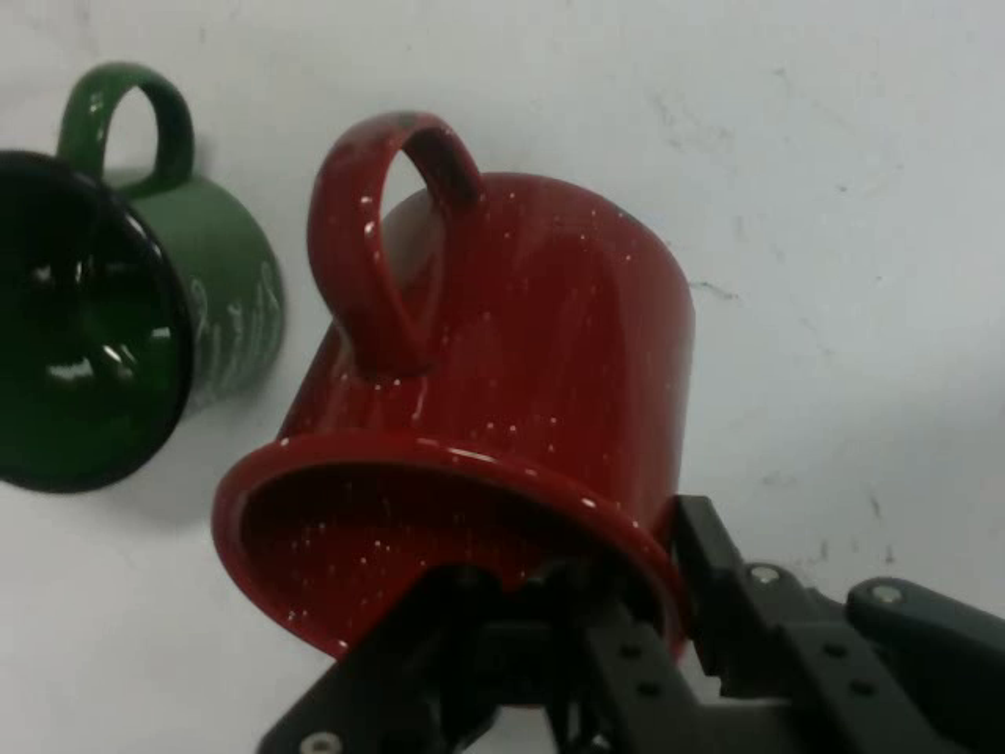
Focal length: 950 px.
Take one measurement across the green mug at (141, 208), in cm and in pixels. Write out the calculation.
Physical size: about 11.4 cm
Endpoints: (141, 66), (141, 465)
Size in the image = 465 - 66 = 399 px
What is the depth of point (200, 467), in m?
0.350
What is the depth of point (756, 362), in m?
0.304
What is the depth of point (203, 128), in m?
0.317
